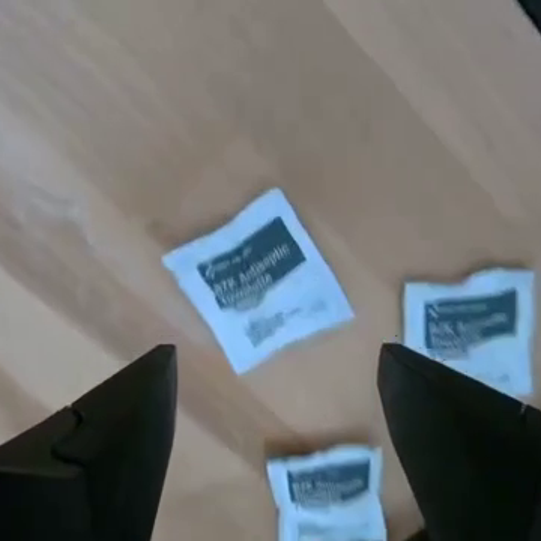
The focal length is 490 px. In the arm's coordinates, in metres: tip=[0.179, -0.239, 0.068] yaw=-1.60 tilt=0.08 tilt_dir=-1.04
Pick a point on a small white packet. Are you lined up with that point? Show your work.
Small white packet: at (251, 271)
Spot straight below the gripper: (247, 273)
Gap right in the image ≈ 0.001 m
Gap up in the image ≈ 0.001 m
Image right, in the arm's axes = (cos(yaw), sin(yaw)) = (cos(-1.60), sin(-1.60)) = (-0.029, -1.000)
Image up, in the arm's axes = (-sin(yaw), cos(yaw)) = (1.000, -0.029)
Move = gap right × image right + gap up × image up = 0.001 × (-0.029, -1.000) + 0.001 × (1.000, -0.029) = (0.001, -0.001) m
New position = tip + move = (0.179, -0.239) + (0.001, -0.001) = (0.180, -0.240) m
Length of the move = √(0.001² + (-0.001)²) = 0.001 m
Lined up (within 0.02 m)? 0.001 < 0.02, so yes
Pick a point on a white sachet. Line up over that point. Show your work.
White sachet: at (325, 483)
Spot straight below the gripper: (247, 273)
Gap right in the image ≈ 0.033 m
Gap up in the image ≈ -0.092 m
Image right, in the arm's axes = (cos(yaw), sin(yaw)) = (cos(-1.60), sin(-1.60)) = (-0.029, -1.000)
Image up, in the arm's axes = (-sin(yaw), cos(yaw)) = (1.000, -0.029)
Move = gap right × image right + gap up × image up = 0.033 × (-0.029, -1.000) + (-0.092) × (1.000, -0.029) = (-0.093, -0.030) m
New position = tip + move = (0.179, -0.239) + (-0.093, -0.030) = (0.086, -0.269) m
Length of the move = √((-0.093)² + (-0.030)²) = 0.098 m
Lined up before moving (within 0.02 m)? 0.098 ≥ 0.02, so no
